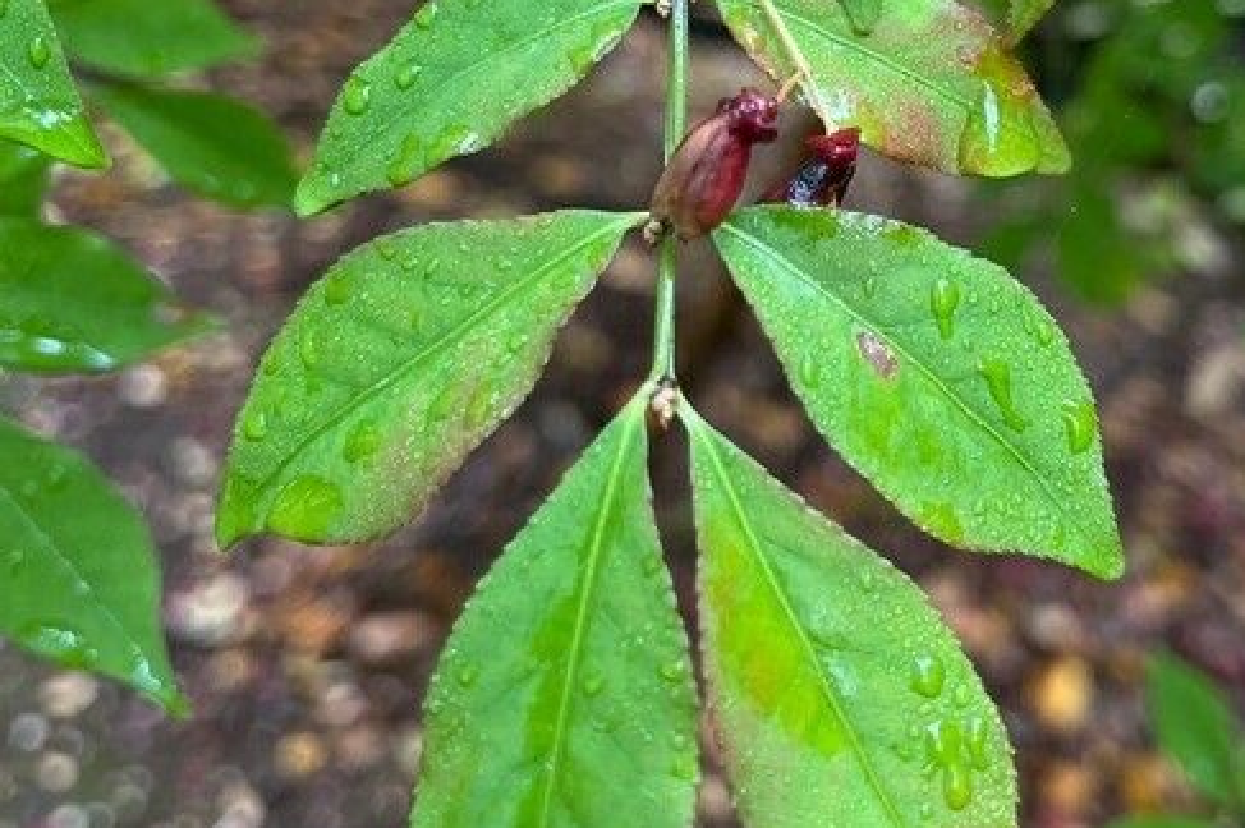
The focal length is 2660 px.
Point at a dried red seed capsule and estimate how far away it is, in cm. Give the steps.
Position in the image: (711, 164)
Edge pixels: (668, 226), (763, 95)
Apparent size = √((763 - 668)² + (226 - 95)²) = 162 px
Actual size ≈ 1.0 cm
Distance = focal length × actual size / apparent size = 2660 × 1.0 / 162 = 16.4 cm
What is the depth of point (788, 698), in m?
0.152
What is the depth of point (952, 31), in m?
0.177
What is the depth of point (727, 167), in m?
0.166
